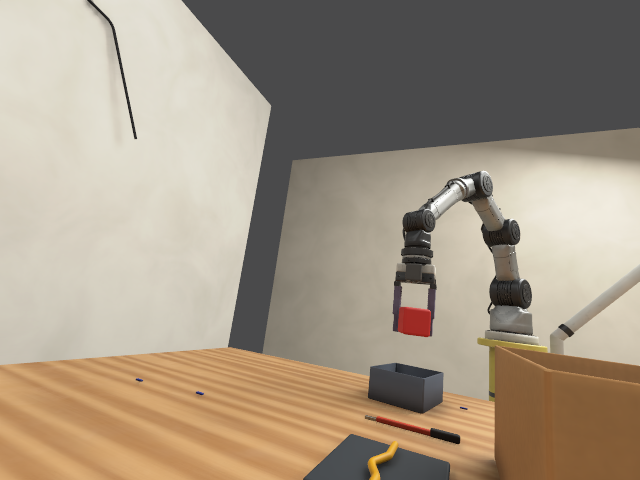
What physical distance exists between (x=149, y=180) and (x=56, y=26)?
2.156 feet

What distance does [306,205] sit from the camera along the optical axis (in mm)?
3219

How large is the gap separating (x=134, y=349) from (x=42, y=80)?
3.887 feet

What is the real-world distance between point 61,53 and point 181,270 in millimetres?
1073

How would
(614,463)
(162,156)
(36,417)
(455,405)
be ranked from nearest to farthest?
(614,463)
(36,417)
(455,405)
(162,156)

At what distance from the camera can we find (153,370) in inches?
24.74

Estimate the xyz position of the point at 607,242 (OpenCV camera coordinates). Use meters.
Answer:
(1.973, 0.017, 2.165)

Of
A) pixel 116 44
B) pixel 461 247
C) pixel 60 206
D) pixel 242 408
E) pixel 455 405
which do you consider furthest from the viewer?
pixel 461 247

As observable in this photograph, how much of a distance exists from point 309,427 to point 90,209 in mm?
1369

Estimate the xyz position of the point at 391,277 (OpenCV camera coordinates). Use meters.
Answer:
(0.610, 0.320, 2.692)

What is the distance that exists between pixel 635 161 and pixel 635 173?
0.09 m

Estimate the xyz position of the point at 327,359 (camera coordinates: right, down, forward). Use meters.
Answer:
(0.065, 1.036, 2.734)

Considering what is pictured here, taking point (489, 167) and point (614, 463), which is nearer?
point (614, 463)

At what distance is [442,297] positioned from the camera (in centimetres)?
249.3

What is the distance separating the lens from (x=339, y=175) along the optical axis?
315.2 centimetres

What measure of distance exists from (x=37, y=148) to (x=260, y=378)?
121.5cm

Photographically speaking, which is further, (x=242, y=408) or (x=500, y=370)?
(x=242, y=408)

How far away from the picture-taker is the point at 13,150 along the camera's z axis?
1102mm

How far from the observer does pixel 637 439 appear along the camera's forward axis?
15.2cm

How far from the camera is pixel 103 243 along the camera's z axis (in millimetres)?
1384

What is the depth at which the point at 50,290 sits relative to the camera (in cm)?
121.0

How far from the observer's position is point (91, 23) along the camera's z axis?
1.32m
